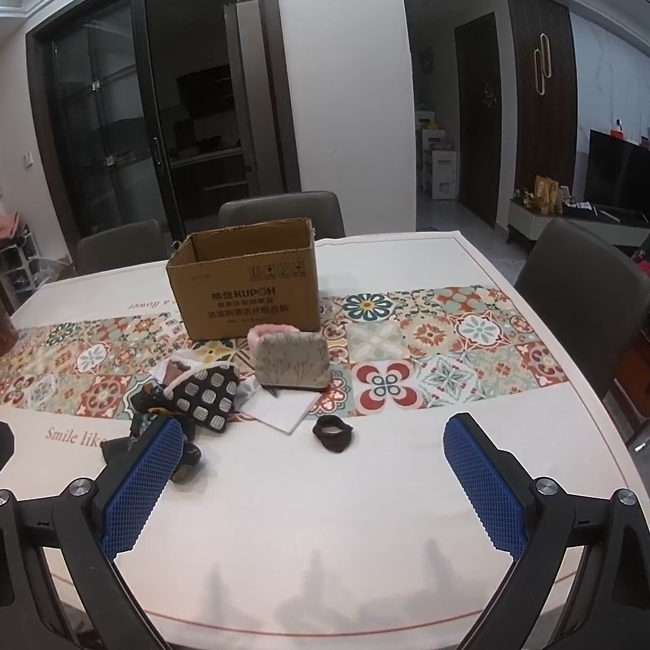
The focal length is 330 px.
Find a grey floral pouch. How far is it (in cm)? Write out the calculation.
Pixel: (291, 361)
Edge pixels: (254, 360), (329, 362)
Apparent size = sqrt((329 - 254)^2 + (362 - 360)^2) = 75 px
True size ≈ 10.1 cm
Depth = focal length * true size / apparent size = 330 * 10.1 / 75 = 44.4 cm
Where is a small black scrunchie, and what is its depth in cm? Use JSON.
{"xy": [333, 433], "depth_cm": 36.5}
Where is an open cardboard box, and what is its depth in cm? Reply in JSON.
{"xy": [249, 284], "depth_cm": 49.4}
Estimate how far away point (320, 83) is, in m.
1.263
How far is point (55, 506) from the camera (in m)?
0.052
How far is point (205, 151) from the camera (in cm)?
335.3
